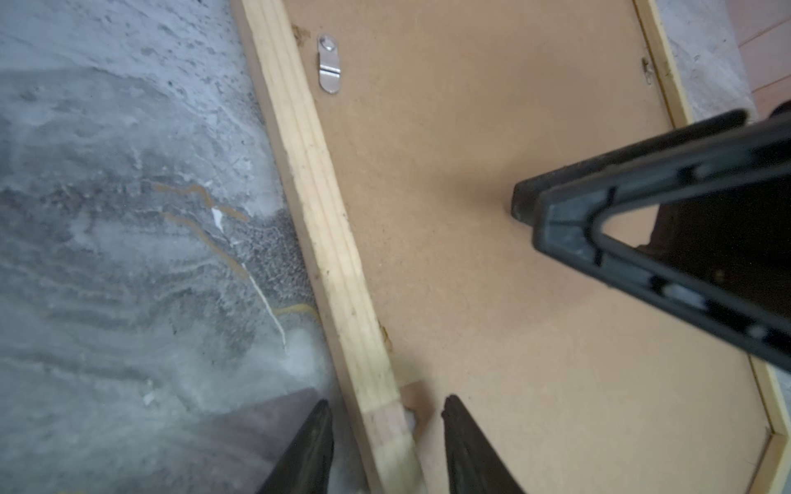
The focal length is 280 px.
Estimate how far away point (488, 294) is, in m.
0.126
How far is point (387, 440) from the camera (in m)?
0.089
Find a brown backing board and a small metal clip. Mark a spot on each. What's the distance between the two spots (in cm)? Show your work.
Brown backing board: at (614, 402), depth ≈ 15.1 cm
Small metal clip: at (328, 45), depth ≈ 10.7 cm
Gap across the image ≈ 21.0 cm
Depth gap = 15.1 − 10.7 = 4.4 cm
Straight-line distance = √(gap across the image² + depth gap²) = √(21.0² + 4.4²) = 21.5 cm
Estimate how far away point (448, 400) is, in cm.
9.0
